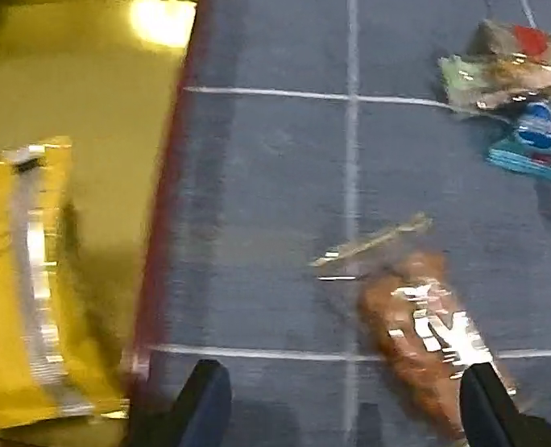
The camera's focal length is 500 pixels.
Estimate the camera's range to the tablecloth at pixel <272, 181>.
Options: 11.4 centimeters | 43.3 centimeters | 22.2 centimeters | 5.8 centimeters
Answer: 22.2 centimeters
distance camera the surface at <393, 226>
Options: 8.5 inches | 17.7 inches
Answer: 8.5 inches
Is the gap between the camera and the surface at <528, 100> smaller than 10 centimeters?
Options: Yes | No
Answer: No
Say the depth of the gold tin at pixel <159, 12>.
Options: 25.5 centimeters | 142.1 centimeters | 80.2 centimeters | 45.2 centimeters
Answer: 25.5 centimeters
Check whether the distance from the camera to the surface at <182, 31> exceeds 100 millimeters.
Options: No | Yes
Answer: Yes
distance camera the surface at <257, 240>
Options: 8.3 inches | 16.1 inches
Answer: 8.3 inches
